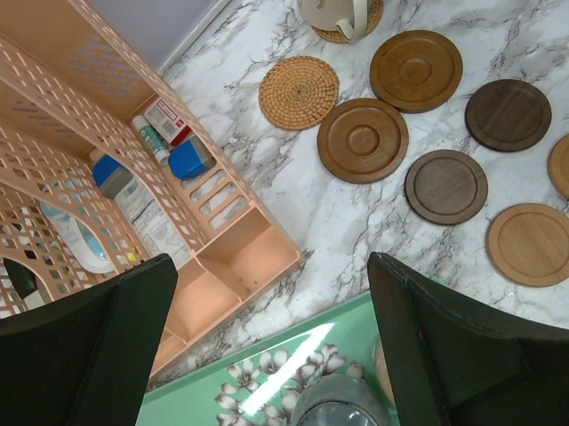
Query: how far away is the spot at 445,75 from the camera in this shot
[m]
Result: It's about 0.420 meters away.
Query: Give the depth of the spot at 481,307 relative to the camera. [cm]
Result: About 8.6 centimeters.
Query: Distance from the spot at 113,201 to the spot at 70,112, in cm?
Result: roughly 16.6 centimeters
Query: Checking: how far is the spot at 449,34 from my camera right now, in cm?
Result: 43.6 centimeters, roughly.
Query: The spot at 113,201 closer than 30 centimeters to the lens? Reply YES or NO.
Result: NO
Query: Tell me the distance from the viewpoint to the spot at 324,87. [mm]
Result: The camera is 454 millimeters from the spot at 324,87.
